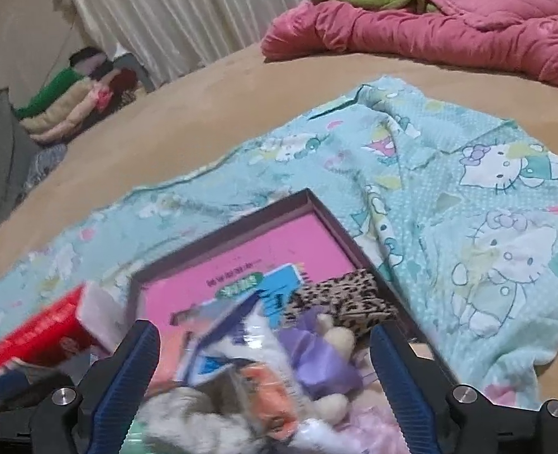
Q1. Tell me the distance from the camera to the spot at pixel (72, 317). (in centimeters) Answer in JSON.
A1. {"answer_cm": 25.4}

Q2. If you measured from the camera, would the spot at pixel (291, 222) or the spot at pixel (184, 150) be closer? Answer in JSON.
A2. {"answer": "spot at pixel (291, 222)"}

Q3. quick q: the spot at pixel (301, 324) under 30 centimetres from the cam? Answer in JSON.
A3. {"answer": true}

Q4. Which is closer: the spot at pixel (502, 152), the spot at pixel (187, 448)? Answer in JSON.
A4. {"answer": "spot at pixel (187, 448)"}

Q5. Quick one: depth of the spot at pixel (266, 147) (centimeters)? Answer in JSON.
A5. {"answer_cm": 56.9}

